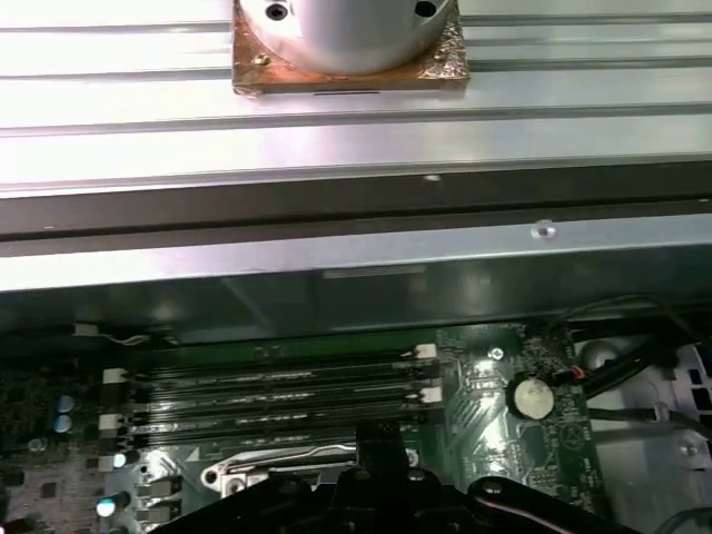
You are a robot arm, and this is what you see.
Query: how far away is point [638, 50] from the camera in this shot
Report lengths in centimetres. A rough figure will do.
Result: 32 cm
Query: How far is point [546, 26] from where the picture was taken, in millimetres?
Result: 320 mm
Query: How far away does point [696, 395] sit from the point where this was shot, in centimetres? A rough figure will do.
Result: 23 cm
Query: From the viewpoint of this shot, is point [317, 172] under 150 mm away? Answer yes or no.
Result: no
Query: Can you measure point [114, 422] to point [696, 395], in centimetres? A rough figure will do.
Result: 29 cm
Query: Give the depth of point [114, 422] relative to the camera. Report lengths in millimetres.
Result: 196 mm
